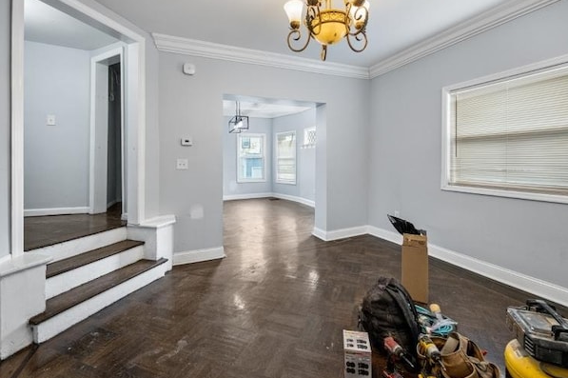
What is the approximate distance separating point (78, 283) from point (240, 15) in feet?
9.83

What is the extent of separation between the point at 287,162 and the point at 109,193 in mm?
5762

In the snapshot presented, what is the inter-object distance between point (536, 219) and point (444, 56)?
2145mm

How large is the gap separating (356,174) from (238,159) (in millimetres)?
5772

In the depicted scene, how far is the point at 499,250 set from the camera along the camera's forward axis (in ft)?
9.73

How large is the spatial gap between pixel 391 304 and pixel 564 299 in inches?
74.0

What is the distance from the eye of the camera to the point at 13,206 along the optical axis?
6.67 ft

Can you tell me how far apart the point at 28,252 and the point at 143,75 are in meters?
2.10

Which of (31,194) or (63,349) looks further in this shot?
(31,194)

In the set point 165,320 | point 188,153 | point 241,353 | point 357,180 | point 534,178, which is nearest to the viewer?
point 241,353

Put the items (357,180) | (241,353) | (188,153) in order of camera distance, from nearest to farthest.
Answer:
(241,353), (188,153), (357,180)

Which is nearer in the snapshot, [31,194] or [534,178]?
[534,178]

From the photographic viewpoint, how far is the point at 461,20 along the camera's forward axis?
10.0 ft

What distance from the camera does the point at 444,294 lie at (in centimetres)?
266

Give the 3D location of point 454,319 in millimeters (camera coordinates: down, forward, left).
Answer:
(1049, 2235, -1371)

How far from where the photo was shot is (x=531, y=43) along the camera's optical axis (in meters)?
2.65

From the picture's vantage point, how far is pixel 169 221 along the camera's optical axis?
132 inches

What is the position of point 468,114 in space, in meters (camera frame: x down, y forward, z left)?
(-0.88, 3.30, -2.18)

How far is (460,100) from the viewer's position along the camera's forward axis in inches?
134

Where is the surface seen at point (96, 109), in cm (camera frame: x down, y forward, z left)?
(-115, 410, 269)

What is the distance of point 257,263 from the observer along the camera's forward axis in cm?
357

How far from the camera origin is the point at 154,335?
208 cm

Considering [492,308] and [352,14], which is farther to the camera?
[492,308]
